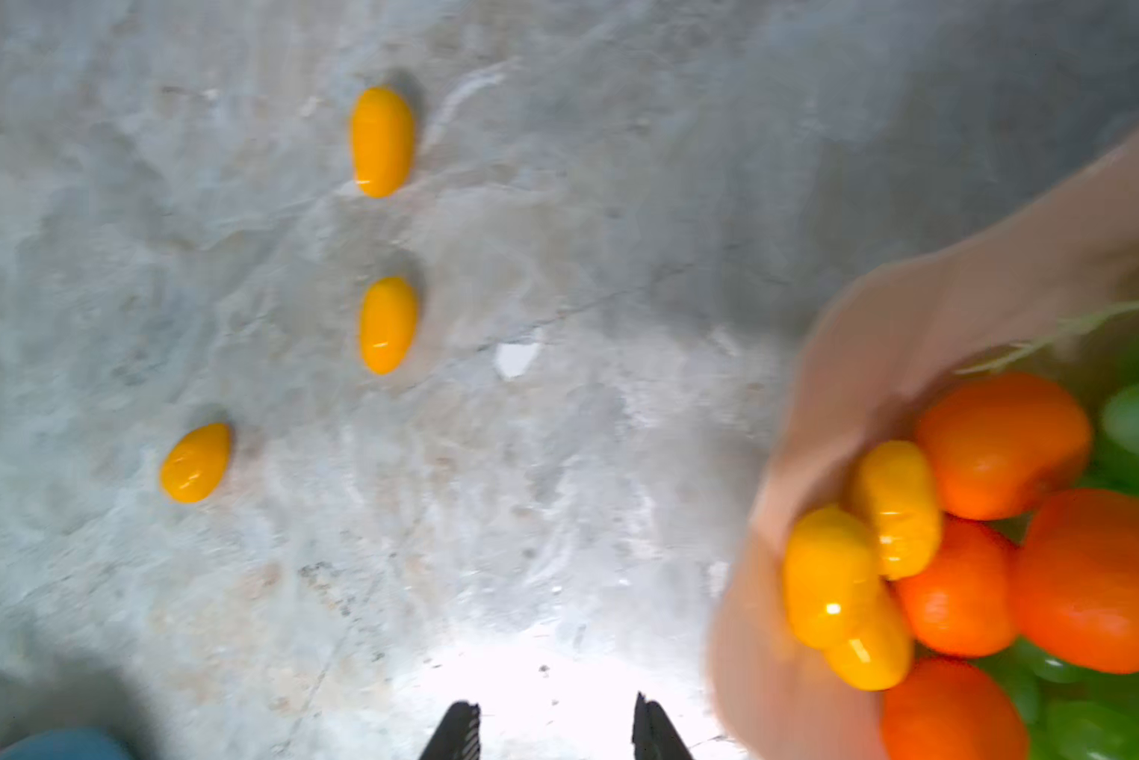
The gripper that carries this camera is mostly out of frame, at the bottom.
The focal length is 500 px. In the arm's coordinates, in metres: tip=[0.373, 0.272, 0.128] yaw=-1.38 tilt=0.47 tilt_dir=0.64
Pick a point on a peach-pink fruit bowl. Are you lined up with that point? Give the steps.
Peach-pink fruit bowl: pixel (830, 420)
Where the gripper would land: (607, 558)
Error right in the picture ≈ 0.069 m
Error up in the picture ≈ 0.055 m
Picture right, in the arm's axes = (cos(yaw), sin(yaw)) = (cos(-1.38), sin(-1.38)) = (0.190, -0.982)
Picture up, in the arm's axes = (-sin(yaw), cos(yaw)) = (0.982, 0.190)
Move = error right × picture right + error up × picture up = 0.069 × (0.190, -0.982) + 0.055 × (0.982, 0.190) = (0.067, -0.057) m
Goal = tip + move = (0.373, 0.272) + (0.067, -0.057) = (0.440, 0.215) m
Distance to move = √(0.067² + (-0.057)²) = 0.088 m
Lined up (within 0.02 m)? 0.088 ≥ 0.02, so no
